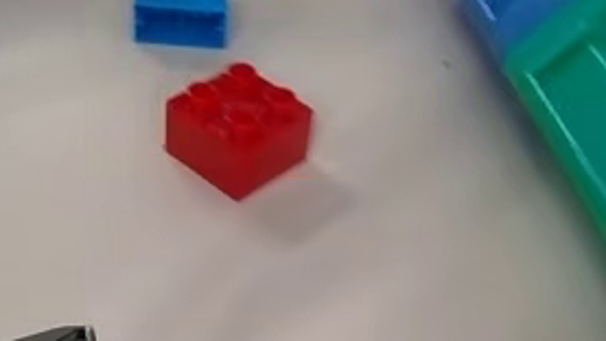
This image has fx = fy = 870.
Width across the small red studded block at pixel (x=237, y=130), please. Give it in mm. Return JSON. -> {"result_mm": 39}
How far does the small red studded block at pixel (x=237, y=130) lie from the point of view of this shot? Give it in mm. Return JSON. -> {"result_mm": 250}
How far back from the lens is the small blue block at pixel (x=182, y=12)? Give it in mm. Return JSON. -> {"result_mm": 298}
How far is the small blue block at pixel (x=182, y=12) to the small red studded block at pixel (x=237, y=130)? Give it in mm. Return JSON. -> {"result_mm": 73}
